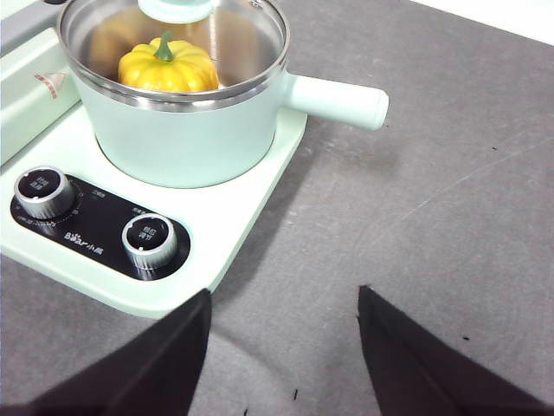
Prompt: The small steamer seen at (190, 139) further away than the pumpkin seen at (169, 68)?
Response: no

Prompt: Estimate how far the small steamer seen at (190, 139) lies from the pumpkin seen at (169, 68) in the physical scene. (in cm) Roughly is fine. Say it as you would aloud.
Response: eight centimetres

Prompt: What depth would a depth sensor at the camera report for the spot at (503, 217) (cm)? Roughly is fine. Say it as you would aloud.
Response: forty centimetres

